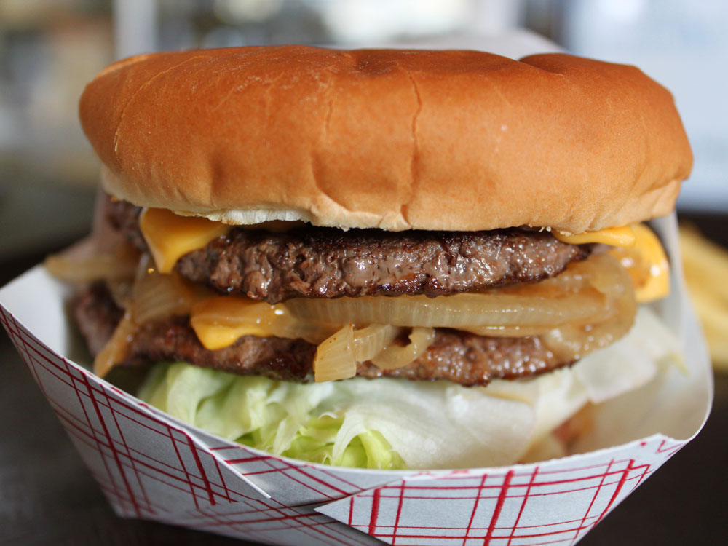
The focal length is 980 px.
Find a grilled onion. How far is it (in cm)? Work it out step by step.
Position in the image: (485, 305)
Edges: (293, 314), (611, 293)
Apparent size = sqrt((611 - 293)**2 + (314 - 293)**2) = 319 px
True size ~ 5.9 cm
Depth = focal length * true size / apparent size = 980 * 5.9 / 319 = 18.1 cm
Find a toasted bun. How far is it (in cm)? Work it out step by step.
Position in the image: (390, 137)
Edges: (84, 124), (687, 151)
Apparent size = sqrt((687 - 84)**2 + (151 - 124)**2) = 604 px
True size ~ 10.1 cm
Depth = focal length * true size / apparent size = 980 * 10.1 / 604 = 16.4 cm
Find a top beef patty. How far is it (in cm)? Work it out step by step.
Position in the image: (362, 260)
Edges: (108, 216), (584, 256)
Apparent size = sqrt((584 - 108)**2 + (256 - 216)**2) = 478 px
True size ~ 8.6 cm
Depth = focal length * true size / apparent size = 980 * 8.6 / 478 = 17.6 cm
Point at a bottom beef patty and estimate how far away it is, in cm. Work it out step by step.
Position in the image: (300, 352)
Edges: (81, 330), (569, 363)
Apparent size = sqrt((569 - 81)**2 + (363 - 330)**2) = 489 px
True size ~ 9.3 cm
Depth = focal length * true size / apparent size = 980 * 9.3 / 489 = 18.6 cm
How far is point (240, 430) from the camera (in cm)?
19.0
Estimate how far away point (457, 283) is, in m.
0.173
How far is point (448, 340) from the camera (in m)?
0.187
